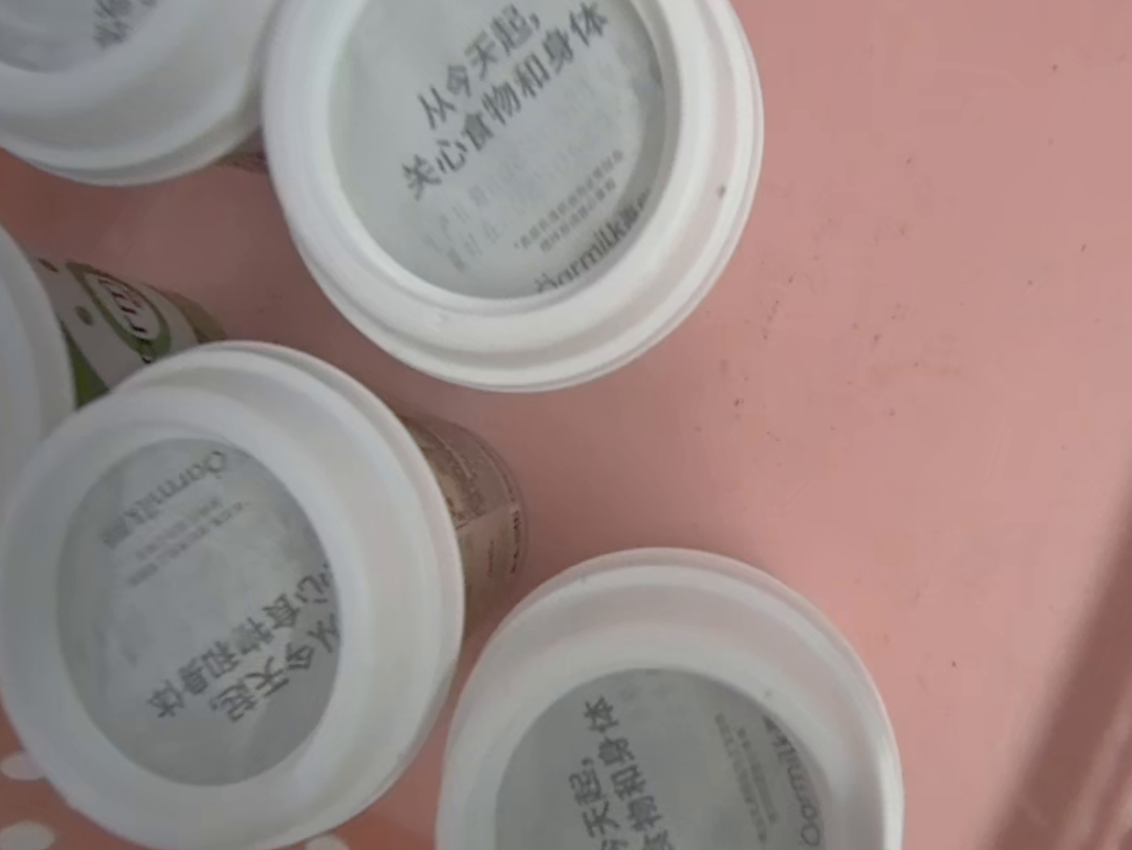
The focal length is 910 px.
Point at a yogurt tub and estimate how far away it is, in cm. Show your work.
Location: (672, 770)
Edge pixels: (442, 795), (900, 844)
Size in pixels = sqrt((900 - 442)^2 + (844 - 795)^2) = 461 px
Actual size ≈ 6.7 cm
Distance from the camera = focal length * actual size / size in pixels = 910 * 6.7 / 461 = 13.2 cm
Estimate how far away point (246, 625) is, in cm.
13.9
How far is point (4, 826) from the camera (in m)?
0.160
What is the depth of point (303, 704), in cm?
13.8
